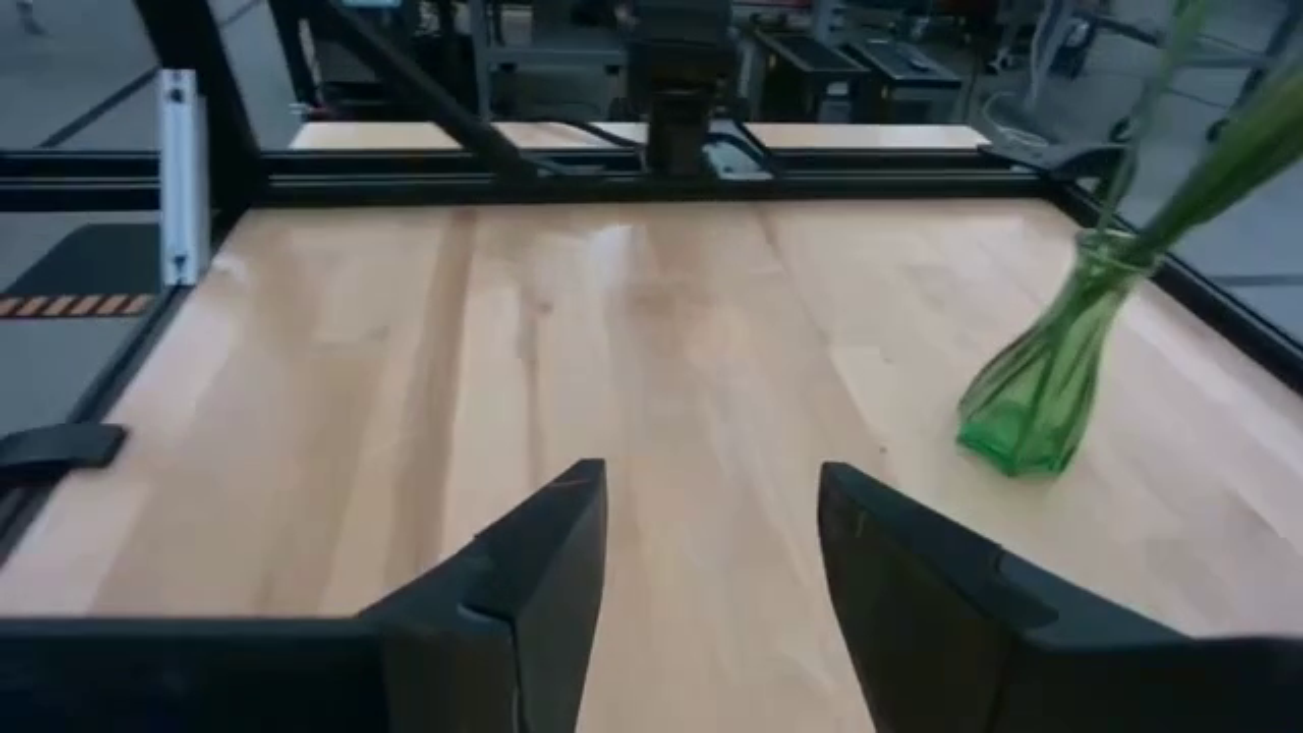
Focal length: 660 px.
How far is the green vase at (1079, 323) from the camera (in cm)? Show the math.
Real size ≈ 13.3 cm
Endpoints: (994, 465), (1131, 238)
Size in the image = sqrt((1131 - 994)^2 + (465 - 238)^2) = 265 px
Distance from the camera = focal length * real size / size in the image = 660 * 13.3 / 265 = 33.1 cm
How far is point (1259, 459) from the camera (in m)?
0.38
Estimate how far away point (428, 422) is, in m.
0.36
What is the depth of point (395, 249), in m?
0.49
